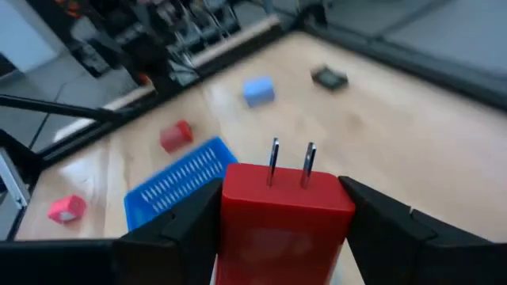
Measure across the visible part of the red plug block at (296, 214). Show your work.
True span ≈ 4.3 cm
Opposite edges: (220, 210), (351, 218)
Apparent span = √((351 - 220)² + (218 - 210)²) = 131 px
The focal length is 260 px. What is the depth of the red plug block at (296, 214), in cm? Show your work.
Depth = focal length · true span / apparent span = 260 · 4.3 / 131 = 8.5 cm
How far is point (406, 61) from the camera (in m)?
0.400
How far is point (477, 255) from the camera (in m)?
0.045
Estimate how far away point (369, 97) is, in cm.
39.1
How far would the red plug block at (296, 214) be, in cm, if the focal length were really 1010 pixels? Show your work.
Depth = focal length · true span / apparent span = 1010 · 4.3 / 131 = 33.2 cm
